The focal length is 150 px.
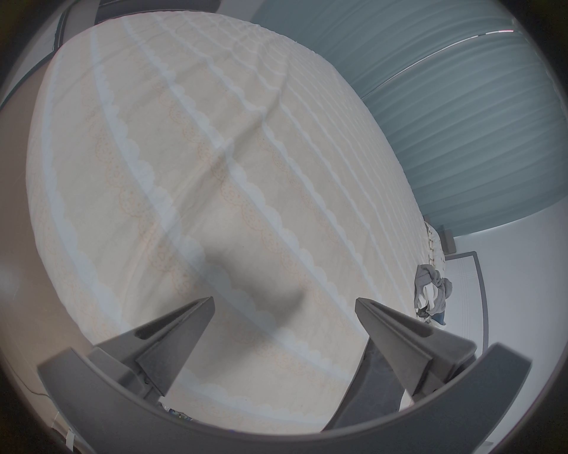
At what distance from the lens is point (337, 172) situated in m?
0.252

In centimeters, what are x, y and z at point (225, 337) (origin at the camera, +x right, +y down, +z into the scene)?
(-4.5, 8.5, 9.9)

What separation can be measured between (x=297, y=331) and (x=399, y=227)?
18.96 inches

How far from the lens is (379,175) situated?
0.415m

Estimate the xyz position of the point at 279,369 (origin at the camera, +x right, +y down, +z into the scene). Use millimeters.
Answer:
(-4, 136, 114)

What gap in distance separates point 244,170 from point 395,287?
16.17 inches

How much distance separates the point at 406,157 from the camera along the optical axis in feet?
3.629

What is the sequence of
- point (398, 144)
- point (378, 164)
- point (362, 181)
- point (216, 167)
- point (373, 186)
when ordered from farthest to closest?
point (398, 144) → point (378, 164) → point (373, 186) → point (362, 181) → point (216, 167)

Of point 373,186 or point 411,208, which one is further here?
point 411,208

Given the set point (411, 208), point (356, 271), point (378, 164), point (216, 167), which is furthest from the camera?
point (411, 208)

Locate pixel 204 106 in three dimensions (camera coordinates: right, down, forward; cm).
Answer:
(-8.9, -13.6, 13.4)

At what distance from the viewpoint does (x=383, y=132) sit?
110.0 cm

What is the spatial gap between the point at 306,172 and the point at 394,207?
423 mm

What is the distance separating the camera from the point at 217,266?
11.1 cm

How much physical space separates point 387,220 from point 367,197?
122 mm

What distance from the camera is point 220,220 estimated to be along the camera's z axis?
0.399ft

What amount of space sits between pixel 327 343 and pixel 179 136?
0.895 ft

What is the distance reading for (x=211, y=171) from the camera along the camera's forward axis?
0.407 feet

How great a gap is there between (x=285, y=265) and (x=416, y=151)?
1.635m

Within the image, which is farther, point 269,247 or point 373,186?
point 373,186

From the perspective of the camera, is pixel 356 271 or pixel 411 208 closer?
pixel 356 271

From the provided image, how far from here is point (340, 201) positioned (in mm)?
232

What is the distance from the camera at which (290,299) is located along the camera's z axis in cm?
14.1
